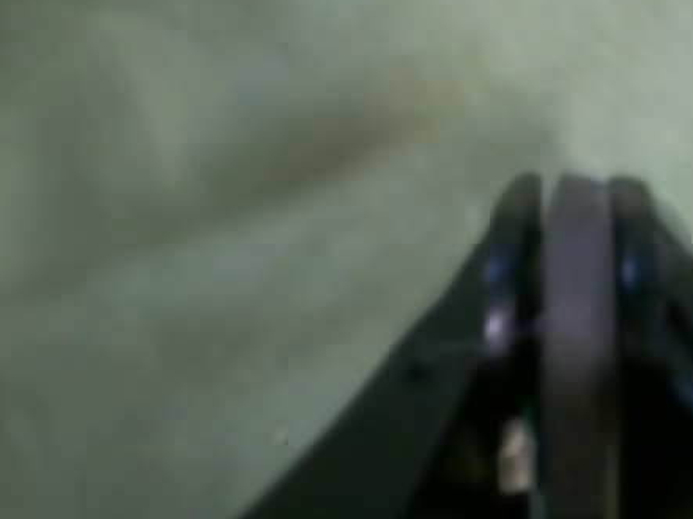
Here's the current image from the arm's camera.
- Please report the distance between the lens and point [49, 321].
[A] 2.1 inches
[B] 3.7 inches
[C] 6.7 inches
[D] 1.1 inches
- C
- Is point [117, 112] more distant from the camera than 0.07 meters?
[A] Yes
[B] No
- A
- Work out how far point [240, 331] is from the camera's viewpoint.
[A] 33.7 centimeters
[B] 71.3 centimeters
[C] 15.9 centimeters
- C
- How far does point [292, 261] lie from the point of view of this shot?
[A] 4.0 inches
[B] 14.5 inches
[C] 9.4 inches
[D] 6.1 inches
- D
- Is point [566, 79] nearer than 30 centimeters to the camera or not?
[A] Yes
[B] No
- A
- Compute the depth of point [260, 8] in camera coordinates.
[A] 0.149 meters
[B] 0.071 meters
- A
